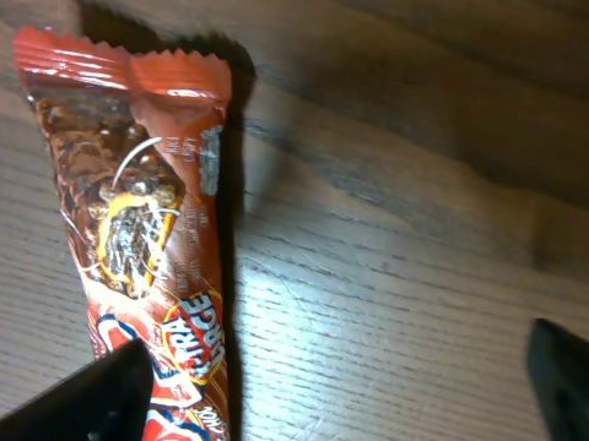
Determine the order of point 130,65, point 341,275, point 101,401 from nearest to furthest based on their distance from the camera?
point 101,401 → point 130,65 → point 341,275

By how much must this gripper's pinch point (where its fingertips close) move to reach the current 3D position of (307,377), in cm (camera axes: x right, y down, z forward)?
(-0.3, 2.0, 4.2)

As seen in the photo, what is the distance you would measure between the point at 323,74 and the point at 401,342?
8.5 cm

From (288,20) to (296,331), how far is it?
9.3 cm

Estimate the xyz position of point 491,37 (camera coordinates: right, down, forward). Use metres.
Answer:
(0.049, -0.046, 0.094)

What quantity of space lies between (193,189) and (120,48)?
0.128ft

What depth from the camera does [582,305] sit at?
11.1 centimetres

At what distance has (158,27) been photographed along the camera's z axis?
10.9cm

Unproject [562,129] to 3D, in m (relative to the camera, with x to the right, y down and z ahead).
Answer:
(0.070, -0.024, 0.097)

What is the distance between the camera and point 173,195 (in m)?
0.100

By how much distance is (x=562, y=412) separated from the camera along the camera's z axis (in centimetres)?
7.8

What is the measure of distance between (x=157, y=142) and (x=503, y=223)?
94 mm

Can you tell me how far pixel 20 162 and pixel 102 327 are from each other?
5.8 cm

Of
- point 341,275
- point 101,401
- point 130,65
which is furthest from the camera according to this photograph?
point 341,275

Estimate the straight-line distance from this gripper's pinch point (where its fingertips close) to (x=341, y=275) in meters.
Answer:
0.033

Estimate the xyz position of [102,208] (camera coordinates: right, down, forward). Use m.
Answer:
(-0.047, -0.003, 0.101)

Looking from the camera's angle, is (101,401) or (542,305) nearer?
(101,401)

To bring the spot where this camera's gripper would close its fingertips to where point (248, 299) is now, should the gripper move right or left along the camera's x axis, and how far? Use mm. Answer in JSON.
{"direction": "left", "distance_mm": 22}

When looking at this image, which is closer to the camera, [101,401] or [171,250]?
[101,401]

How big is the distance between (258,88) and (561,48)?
78 mm

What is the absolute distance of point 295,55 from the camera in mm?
105

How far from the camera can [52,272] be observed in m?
0.141

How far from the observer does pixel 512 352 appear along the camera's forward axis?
12.0 centimetres

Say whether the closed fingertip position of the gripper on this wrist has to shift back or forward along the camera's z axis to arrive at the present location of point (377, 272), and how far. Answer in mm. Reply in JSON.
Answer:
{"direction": "forward", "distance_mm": 25}

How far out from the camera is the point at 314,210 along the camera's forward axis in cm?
11.7

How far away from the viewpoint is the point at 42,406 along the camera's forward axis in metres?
0.068
